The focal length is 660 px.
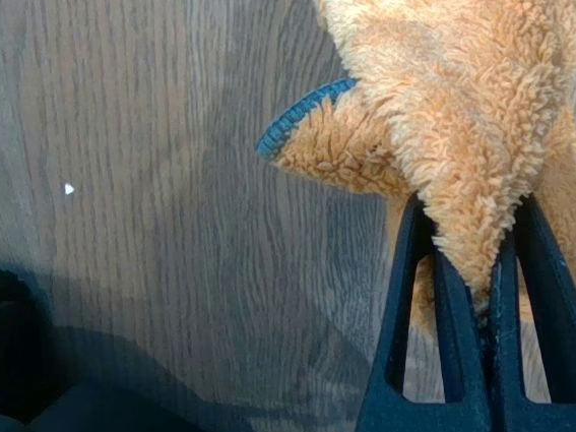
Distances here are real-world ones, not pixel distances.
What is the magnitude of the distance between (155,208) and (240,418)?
195mm

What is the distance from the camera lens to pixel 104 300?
0.54 meters

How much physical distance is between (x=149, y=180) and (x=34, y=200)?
9.2cm

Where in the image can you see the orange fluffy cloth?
[465,37]

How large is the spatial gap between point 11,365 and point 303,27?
1.052ft

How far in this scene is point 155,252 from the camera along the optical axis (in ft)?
1.69

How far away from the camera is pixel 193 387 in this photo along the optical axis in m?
0.56

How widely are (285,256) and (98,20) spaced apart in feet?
0.66

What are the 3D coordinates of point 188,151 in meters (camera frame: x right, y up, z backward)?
(-0.068, 0.045, -0.474)

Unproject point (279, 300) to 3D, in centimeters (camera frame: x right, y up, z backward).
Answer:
(-0.6, -6.4, -50.7)

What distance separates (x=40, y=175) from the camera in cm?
50.8

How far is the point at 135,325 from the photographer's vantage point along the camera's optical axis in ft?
1.79

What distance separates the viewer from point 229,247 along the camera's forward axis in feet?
1.63

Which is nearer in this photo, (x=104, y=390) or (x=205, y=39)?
(x=205, y=39)

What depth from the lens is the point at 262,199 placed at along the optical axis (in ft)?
1.56

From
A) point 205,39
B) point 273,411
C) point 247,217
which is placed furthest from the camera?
point 273,411

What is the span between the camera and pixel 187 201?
490 mm

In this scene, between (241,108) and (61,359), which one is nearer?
(241,108)
